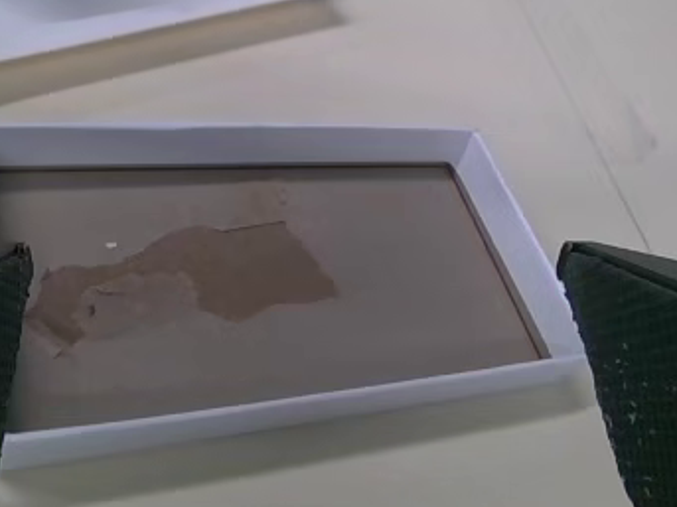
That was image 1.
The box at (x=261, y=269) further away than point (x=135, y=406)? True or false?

True

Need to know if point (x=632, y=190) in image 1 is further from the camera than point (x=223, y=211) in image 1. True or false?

True

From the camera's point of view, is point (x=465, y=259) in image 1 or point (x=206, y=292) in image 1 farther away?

Point (x=465, y=259) in image 1

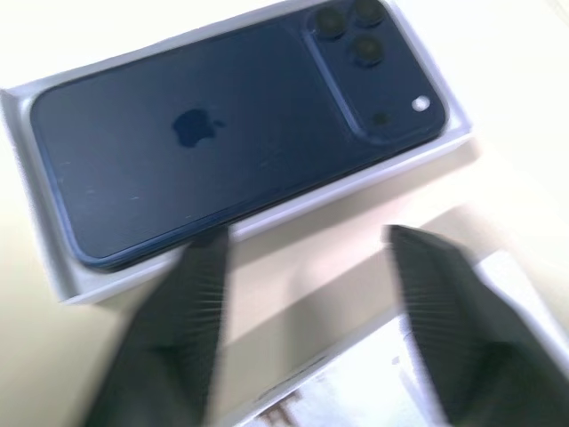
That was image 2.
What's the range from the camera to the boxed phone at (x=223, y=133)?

5.4 inches

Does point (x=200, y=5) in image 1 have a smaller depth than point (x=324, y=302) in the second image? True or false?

False

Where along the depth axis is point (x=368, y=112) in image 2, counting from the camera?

5.8 inches

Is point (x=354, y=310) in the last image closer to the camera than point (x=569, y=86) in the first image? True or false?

True

